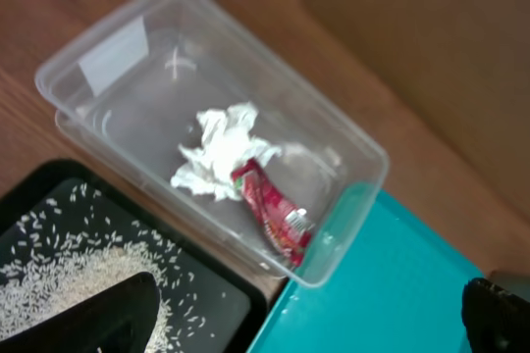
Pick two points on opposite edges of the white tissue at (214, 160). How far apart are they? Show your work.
Actual span ≈ 12.7 cm
Edges: (189, 189), (257, 112)
Apparent span = √((257 − 189)² + (189 − 112)²) = 103 px
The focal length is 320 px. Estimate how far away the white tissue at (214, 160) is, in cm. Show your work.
Distance from the camera = focal length × actual span / apparent span = 320 × 12.7 / 103 = 39.5 cm
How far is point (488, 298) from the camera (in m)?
0.08
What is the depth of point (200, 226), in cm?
37.4
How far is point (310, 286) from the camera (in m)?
0.30
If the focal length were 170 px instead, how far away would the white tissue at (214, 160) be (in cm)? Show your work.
Distance from the camera = focal length × actual span / apparent span = 170 × 12.7 / 103 = 21.0 cm
